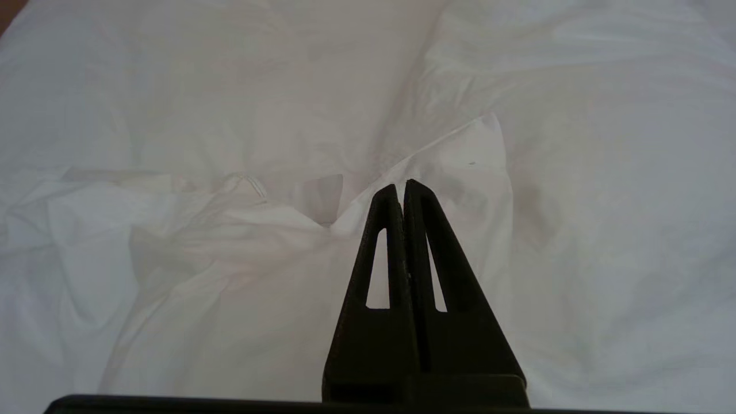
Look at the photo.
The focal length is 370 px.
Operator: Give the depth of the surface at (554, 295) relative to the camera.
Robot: 9.7 inches
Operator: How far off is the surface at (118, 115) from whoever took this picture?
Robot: 24.8 inches
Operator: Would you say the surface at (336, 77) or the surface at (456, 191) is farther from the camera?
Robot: the surface at (336, 77)
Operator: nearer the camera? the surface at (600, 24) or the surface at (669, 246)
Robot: the surface at (669, 246)
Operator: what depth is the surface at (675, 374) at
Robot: 9.3 inches
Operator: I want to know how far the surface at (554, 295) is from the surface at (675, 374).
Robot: 3.4 inches
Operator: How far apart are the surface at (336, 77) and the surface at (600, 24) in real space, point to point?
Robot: 15.4 inches
